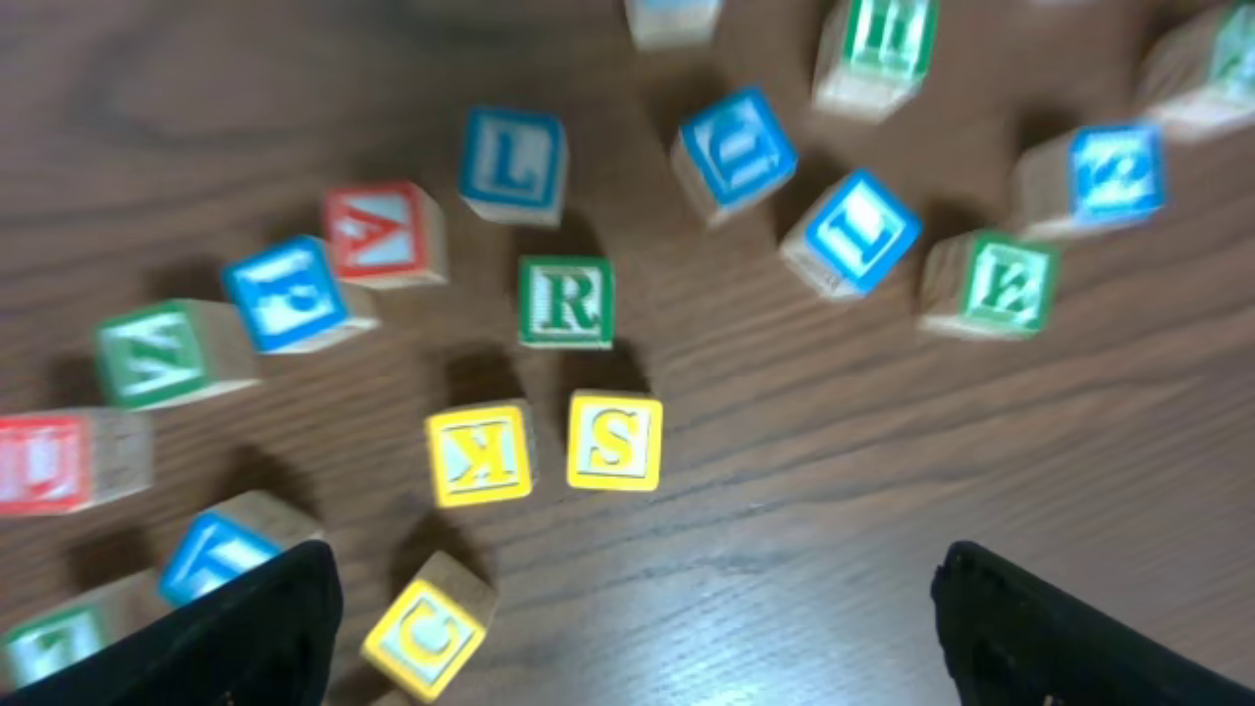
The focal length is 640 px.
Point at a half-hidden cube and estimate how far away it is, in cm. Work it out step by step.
Pixel: (734, 157)
Edges: (707, 111), (756, 200)
Size in the image = √((756 − 707)² + (200 − 111)²) = 102 px
Real size ≈ 3.4 cm
Depth = focal length × real size / size in the image = 640 × 3.4 / 102 = 21.3 cm
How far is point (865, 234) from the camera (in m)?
0.21
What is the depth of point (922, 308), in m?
0.24
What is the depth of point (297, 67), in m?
0.23
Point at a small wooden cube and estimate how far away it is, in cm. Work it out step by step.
Pixel: (428, 634)
Edges: (397, 598), (469, 655)
Size in the image = √((469 − 397)² + (655 − 598)²) = 92 px
Real size ≈ 3.0 cm
Depth = focal length × real size / size in the image = 640 × 3.0 / 92 = 20.9 cm
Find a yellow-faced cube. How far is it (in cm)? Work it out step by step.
Pixel: (616, 418)
Edges: (612, 488), (617, 392)
Size in the image = √((617 − 612)² + (488 − 392)²) = 96 px
Real size ≈ 3.1 cm
Depth = focal length × real size / size in the image = 640 × 3.1 / 96 = 20.7 cm
